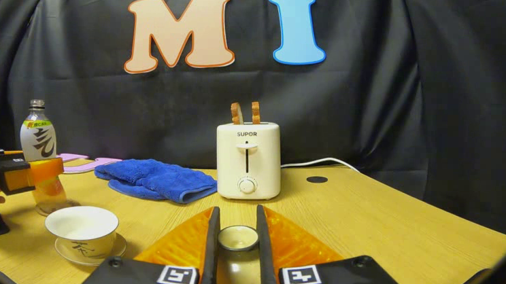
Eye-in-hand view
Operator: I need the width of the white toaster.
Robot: ~4.9 inches
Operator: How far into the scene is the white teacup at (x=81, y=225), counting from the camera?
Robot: ~6.6 inches
